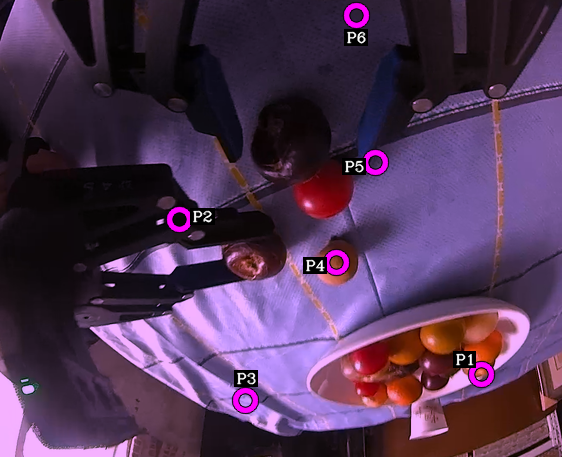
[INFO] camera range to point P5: 13.5 cm
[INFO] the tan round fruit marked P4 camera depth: 15.5 cm
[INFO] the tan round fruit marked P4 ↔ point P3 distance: 41.3 cm
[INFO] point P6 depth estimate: 8.8 cm
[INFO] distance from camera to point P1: 21.0 cm
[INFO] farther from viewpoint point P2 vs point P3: point P3
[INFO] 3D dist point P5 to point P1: 29.0 cm
